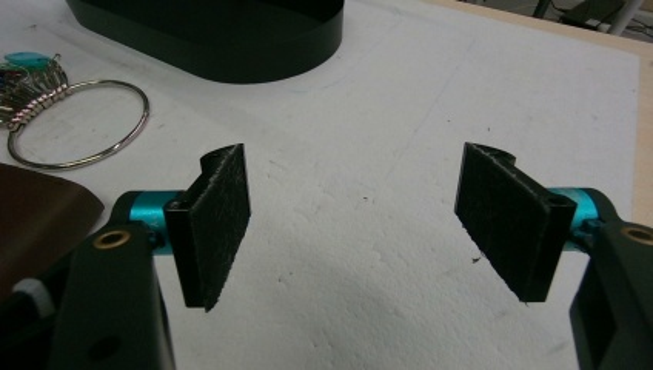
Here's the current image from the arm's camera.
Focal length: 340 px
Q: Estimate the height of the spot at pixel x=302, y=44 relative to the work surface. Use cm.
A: 2.4 cm
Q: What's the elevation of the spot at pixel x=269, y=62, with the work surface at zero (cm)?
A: 1.6 cm
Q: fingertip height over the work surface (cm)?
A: 5.3 cm
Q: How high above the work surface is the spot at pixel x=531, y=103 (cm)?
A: 0.0 cm
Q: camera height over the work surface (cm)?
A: 14.3 cm
